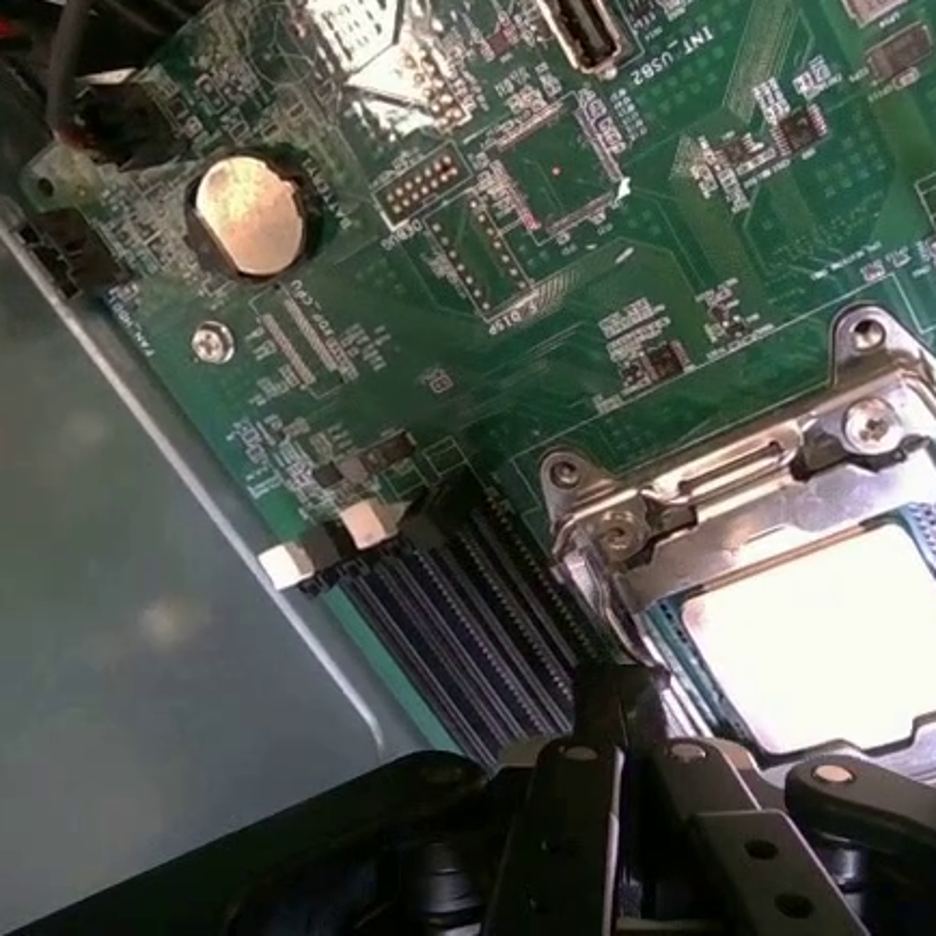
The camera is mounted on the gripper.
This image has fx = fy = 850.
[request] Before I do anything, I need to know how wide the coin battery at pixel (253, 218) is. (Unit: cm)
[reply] 2 cm
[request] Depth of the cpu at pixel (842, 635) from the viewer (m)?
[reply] 0.15 m
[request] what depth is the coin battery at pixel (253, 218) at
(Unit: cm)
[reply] 14 cm
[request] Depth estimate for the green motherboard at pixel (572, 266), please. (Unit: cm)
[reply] 14 cm
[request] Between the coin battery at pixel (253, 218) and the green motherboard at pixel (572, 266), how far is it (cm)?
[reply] 5 cm
